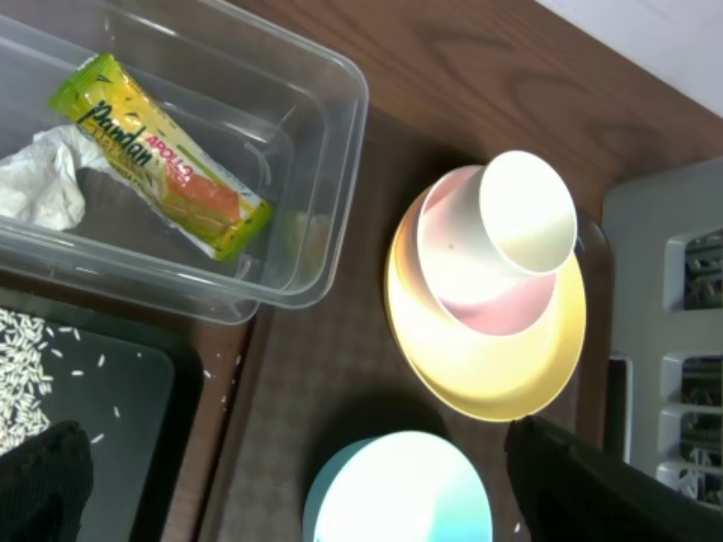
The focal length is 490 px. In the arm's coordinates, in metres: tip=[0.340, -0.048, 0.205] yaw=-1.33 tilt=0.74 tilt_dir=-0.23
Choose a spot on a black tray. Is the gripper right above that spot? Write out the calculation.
Black tray: at (146, 383)
Going straight down, the gripper lands at: (156, 391)
Error right in the image ≈ -0.006 m
Error up in the image ≈ 0.005 m
Image right, in the arm's axes = (cos(yaw), sin(yaw)) = (cos(-1.33), sin(-1.33)) = (0.238, -0.971)
Image up, in the arm's axes = (-sin(yaw), cos(yaw)) = (0.971, 0.238)
Move = error right × image right + error up × image up = -0.006 × (0.238, -0.971) + 0.005 × (0.971, 0.238) = (0.003, 0.007) m
Target = tip + move = (0.340, -0.048) + (0.003, 0.007) = (0.343, -0.041) m
Length of the move = √(0.003² + 0.007²) = 0.008 m
Lined up (within 0.02 m)? 0.008 < 0.02, so yes
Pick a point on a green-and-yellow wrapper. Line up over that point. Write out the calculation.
Green-and-yellow wrapper: at (196, 194)
Going straight down, the gripper lands at: (156, 391)
Error right in the image ≈ 0.014 m
Error up in the image ≈ 0.117 m
Image right, in the arm's axes = (cos(yaw), sin(yaw)) = (cos(-1.33), sin(-1.33)) = (0.238, -0.971)
Image up, in the arm's axes = (-sin(yaw), cos(yaw)) = (0.971, 0.238)
Move = error right × image right + error up × image up = 0.014 × (0.238, -0.971) + 0.117 × (0.971, 0.238) = (0.117, 0.014) m
Target = tip + move = (0.340, -0.048) + (0.117, 0.014) = (0.457, -0.034) m
Length of the move = √(0.117² + 0.014²) = 0.118 m
Already lined up (within 0.02 m)? 0.118 ≥ 0.02, so no
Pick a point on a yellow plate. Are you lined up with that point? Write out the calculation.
Yellow plate: at (497, 377)
Going straight down, the gripper lands at: (156, 391)
Error right in the image ≈ 0.251 m
Error up in the image ≈ 0.007 m
Image right, in the arm's axes = (cos(yaw), sin(yaw)) = (cos(-1.33), sin(-1.33)) = (0.238, -0.971)
Image up, in the arm's axes = (-sin(yaw), cos(yaw)) = (0.971, 0.238)
Move = error right × image right + error up × image up = 0.251 × (0.238, -0.971) + 0.007 × (0.971, 0.238) = (0.067, -0.242) m
Target = tip + move = (0.340, -0.048) + (0.067, -0.242) = (0.407, -0.290) m
Length of the move = √(0.067² + (-0.242)²) = 0.251 m
Lined up (within 0.02 m)? 0.251 ≥ 0.02, so no
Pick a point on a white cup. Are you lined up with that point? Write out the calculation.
White cup: at (497, 240)
Going straight down, the gripper lands at: (156, 391)
Error right in the image ≈ 0.182 m
Error up in the image ≈ 0.090 m
Image right, in the arm's axes = (cos(yaw), sin(yaw)) = (cos(-1.33), sin(-1.33)) = (0.238, -0.971)
Image up, in the arm's axes = (-sin(yaw), cos(yaw)) = (0.971, 0.238)
Move = error right × image right + error up × image up = 0.182 × (0.238, -0.971) + 0.090 × (0.971, 0.238) = (0.131, -0.155) m
Target = tip + move = (0.340, -0.048) + (0.131, -0.155) = (0.471, -0.203) m
Length of the move = √(0.131² + (-0.155)²) = 0.203 m
Lined up (within 0.02 m)? 0.203 ≥ 0.02, so no
